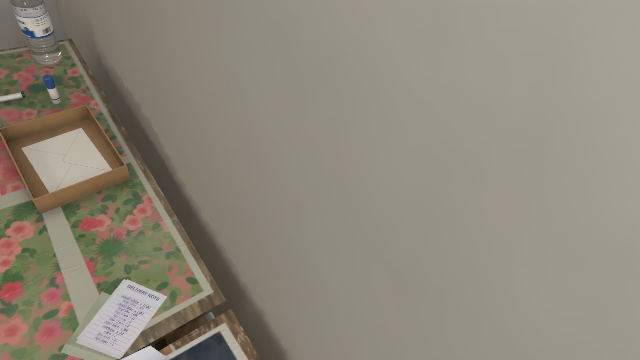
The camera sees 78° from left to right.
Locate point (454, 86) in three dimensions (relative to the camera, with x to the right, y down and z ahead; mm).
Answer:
(105, -73, 308)

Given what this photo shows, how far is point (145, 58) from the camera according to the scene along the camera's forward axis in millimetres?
982

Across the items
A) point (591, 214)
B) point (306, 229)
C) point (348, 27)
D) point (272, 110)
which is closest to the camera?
point (591, 214)

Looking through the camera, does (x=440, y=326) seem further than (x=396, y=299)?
No

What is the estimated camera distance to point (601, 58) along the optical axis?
225 mm

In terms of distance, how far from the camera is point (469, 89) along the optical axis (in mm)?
298

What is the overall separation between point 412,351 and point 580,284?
0.865 ft

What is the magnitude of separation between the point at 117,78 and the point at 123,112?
0.18 metres

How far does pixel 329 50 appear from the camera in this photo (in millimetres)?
411

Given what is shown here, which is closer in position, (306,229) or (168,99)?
(306,229)

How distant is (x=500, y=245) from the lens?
328mm

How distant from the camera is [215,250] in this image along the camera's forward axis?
1.13 m

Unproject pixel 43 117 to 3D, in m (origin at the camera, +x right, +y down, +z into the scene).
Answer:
(-0.798, -0.180, 1.137)

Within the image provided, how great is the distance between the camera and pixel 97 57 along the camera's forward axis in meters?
1.51

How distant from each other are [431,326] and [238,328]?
0.62 meters

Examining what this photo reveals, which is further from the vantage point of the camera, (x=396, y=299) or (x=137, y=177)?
(x=137, y=177)

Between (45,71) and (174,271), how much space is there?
2.897 feet

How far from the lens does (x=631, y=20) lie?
8.18 inches

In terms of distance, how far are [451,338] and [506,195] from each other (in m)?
0.20

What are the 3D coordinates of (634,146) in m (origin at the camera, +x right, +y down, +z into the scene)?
(0.182, -0.019, 0.227)

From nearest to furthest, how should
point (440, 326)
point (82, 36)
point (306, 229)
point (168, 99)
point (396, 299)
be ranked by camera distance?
point (440, 326) < point (396, 299) < point (306, 229) < point (168, 99) < point (82, 36)

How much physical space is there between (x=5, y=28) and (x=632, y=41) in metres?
2.33

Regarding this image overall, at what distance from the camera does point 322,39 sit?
41.4 cm
